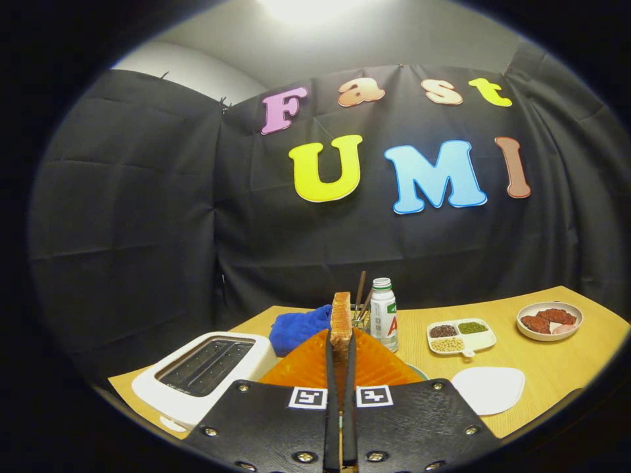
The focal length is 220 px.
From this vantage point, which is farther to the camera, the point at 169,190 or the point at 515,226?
the point at 169,190

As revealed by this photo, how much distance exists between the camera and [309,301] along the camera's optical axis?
83.2cm

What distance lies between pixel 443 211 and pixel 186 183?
42.82 inches

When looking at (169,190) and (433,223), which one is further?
(169,190)

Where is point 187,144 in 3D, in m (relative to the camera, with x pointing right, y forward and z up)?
(-0.653, 0.834, 0.525)

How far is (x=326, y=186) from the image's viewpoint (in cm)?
81.1

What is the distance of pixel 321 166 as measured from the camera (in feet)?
2.70

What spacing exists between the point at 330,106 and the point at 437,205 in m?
0.69

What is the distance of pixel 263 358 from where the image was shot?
216 mm

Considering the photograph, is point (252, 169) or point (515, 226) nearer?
point (515, 226)

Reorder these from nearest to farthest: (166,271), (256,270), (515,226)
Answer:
(515,226)
(166,271)
(256,270)

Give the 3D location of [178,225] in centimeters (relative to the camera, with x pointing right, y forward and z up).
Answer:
(-61.4, 81.7, 6.1)

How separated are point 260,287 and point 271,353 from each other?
712mm

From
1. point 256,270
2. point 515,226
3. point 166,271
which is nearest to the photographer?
point 515,226

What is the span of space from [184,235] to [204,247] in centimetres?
13.1

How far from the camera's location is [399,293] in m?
0.69

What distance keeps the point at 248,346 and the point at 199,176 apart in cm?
98.8

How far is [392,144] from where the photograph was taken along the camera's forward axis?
0.71m

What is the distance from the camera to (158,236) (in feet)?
2.34

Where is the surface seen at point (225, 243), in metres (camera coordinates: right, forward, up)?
(-0.447, 0.996, -0.035)

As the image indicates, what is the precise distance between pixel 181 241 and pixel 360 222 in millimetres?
767

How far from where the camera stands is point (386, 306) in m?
0.38

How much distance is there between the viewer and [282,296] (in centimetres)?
88.2
